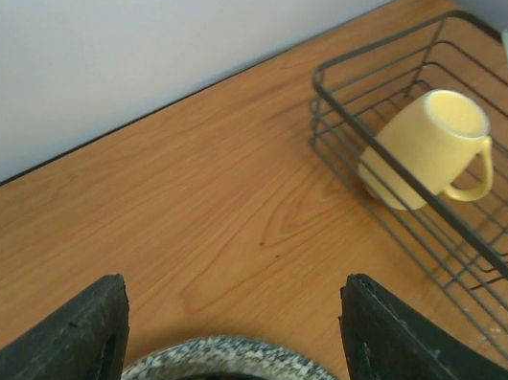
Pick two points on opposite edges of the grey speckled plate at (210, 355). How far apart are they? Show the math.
Actual size ≈ 13.5 cm
Edge pixels: (135, 363), (315, 363)
Size in pixels = 315 - 135 = 180 px
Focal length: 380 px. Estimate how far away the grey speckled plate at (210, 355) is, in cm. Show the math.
Distance = focal length * actual size / size in pixels = 380 * 13.5 / 180 = 28.5 cm
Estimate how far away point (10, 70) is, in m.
0.30
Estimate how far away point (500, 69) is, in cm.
57.0
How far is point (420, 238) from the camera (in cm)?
36.9
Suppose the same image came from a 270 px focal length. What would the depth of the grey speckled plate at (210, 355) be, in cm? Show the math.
Distance = focal length * actual size / size in pixels = 270 * 13.5 / 180 = 20.2 cm
